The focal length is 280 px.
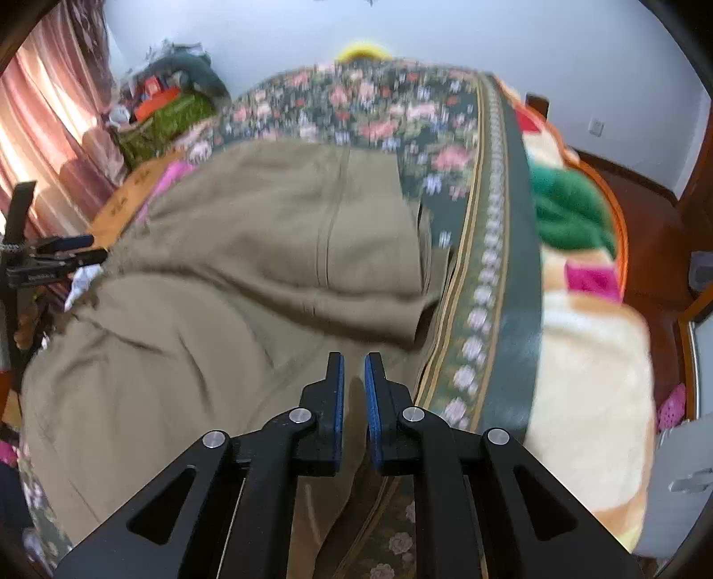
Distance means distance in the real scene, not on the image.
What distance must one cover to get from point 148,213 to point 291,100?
16.95 inches

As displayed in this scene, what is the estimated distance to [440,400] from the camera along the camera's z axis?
12.9 cm

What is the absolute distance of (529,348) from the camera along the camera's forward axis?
0.12 meters

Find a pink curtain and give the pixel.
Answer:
(45,112)

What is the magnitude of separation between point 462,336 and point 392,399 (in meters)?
0.08

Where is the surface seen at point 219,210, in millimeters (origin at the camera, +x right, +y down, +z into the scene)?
(-112, -74, 210)

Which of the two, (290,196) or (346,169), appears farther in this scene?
(346,169)

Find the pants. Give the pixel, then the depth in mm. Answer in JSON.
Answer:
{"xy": [223, 312], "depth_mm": 180}

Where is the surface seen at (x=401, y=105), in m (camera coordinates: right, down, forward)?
(0.090, -0.330, 0.387)

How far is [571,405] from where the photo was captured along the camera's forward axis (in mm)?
98

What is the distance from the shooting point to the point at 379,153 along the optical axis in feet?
1.01

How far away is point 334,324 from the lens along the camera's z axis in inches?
6.52

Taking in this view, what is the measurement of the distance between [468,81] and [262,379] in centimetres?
52.6

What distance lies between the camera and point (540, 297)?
133mm

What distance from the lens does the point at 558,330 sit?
0.12 m

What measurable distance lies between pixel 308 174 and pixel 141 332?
217 millimetres

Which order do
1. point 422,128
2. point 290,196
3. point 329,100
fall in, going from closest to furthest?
point 290,196
point 422,128
point 329,100

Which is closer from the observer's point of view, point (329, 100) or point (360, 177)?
point (360, 177)

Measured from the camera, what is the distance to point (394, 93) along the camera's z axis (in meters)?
0.41
